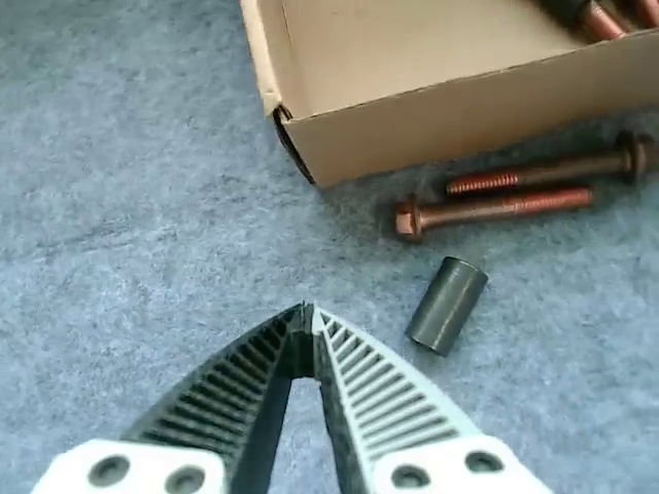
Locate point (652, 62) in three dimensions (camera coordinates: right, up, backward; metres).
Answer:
(0.101, 0.058, -0.145)

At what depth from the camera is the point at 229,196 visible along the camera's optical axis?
207 millimetres

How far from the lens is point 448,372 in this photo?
17.4 cm

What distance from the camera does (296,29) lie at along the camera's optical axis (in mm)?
218

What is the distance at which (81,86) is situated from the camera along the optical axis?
0.237 meters

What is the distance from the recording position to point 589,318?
0.168m

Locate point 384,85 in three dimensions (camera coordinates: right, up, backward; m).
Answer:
(0.024, 0.070, -0.203)

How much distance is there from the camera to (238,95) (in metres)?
0.218

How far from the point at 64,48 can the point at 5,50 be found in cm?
3.9

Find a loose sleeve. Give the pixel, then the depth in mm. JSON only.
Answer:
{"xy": [445, 307], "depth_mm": 165}

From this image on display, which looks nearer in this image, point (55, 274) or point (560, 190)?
point (560, 190)

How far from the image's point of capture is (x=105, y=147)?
22.5 cm

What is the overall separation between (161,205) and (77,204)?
44mm

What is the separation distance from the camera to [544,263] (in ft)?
0.576

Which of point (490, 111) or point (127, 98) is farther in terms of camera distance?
point (127, 98)

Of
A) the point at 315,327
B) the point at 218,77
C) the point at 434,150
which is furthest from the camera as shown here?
the point at 218,77

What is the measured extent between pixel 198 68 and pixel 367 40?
3.25 inches

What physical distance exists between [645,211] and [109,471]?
0.188 metres
